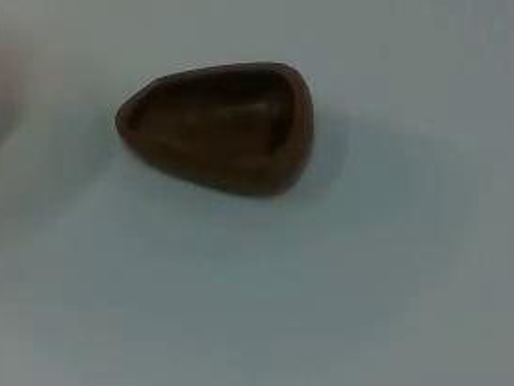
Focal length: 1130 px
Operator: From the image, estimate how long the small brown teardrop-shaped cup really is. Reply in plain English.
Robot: The estimate for the length of the small brown teardrop-shaped cup is 9.3cm.
